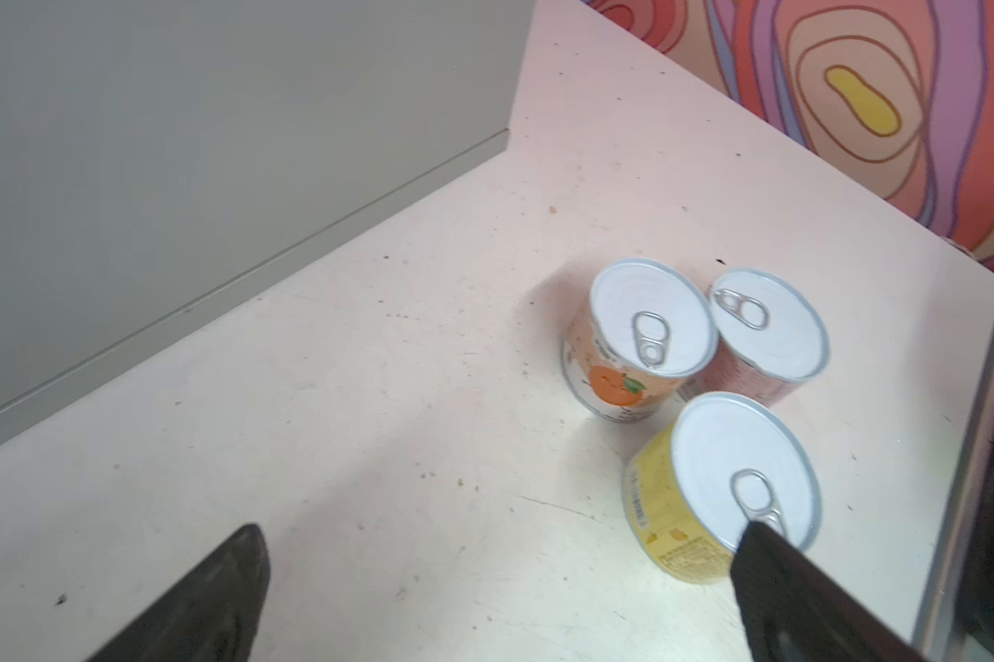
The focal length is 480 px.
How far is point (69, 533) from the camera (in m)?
0.216
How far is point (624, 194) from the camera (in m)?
0.423
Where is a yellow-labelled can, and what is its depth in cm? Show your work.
Position in the image: (721, 472)
Edge pixels: (627, 519), (803, 453)
Span in the image = √((803 - 627)² + (519 - 453)²) = 188 px
Physical span ≈ 9.4 cm
Distance from the camera = focal length · physical span / span in the image = 480 · 9.4 / 188 = 24.0 cm
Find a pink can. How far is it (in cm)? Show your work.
Position in the image: (773, 336)
Edge pixels: (718, 332), (827, 360)
Span in the image = √((827 - 718)² + (360 - 332)²) = 113 px
Physical span ≈ 6.7 cm
Distance from the camera = focal length · physical span / span in the image = 480 · 6.7 / 113 = 28.5 cm
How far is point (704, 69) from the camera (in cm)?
62.8
